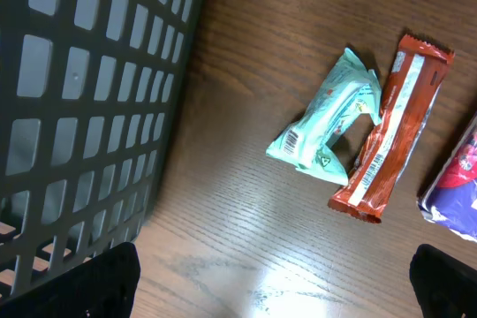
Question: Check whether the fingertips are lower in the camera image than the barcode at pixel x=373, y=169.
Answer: Yes.

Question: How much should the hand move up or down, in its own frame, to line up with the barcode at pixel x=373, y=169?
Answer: 51mm down.

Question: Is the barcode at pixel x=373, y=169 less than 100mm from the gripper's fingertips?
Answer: No.

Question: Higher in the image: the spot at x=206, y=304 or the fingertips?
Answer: The fingertips.

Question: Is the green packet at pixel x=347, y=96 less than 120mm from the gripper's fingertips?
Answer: No.

